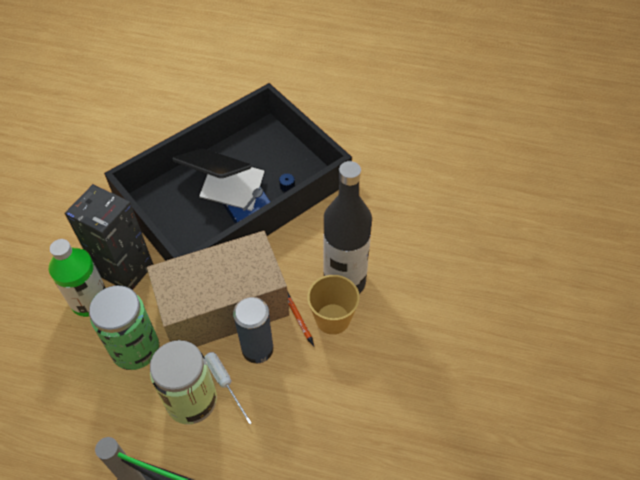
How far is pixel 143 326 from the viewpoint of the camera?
1.040 m

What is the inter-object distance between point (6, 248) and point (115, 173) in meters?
0.241

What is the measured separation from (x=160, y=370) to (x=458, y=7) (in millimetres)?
1155

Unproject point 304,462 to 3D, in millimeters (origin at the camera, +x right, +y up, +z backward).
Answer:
(-23, -335, -1028)

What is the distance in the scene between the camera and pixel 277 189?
1325 millimetres

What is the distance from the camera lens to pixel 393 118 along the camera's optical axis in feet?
4.711

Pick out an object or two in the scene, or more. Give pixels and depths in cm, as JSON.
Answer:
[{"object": "bottle", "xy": [347, 230], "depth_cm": 102.8}]

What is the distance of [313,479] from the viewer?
101.4 cm

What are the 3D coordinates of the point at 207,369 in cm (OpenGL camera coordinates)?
(-16.4, -18.9, -99.4)

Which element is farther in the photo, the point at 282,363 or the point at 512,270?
the point at 512,270

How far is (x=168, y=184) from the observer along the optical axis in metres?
1.333

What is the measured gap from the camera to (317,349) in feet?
3.721

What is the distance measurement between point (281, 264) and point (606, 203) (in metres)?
0.632

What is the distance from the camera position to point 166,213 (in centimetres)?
129.2

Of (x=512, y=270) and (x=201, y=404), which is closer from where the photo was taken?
(x=201, y=404)

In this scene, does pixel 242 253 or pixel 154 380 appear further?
pixel 242 253

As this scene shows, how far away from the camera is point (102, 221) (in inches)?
41.54

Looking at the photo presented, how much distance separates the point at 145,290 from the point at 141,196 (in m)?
0.211
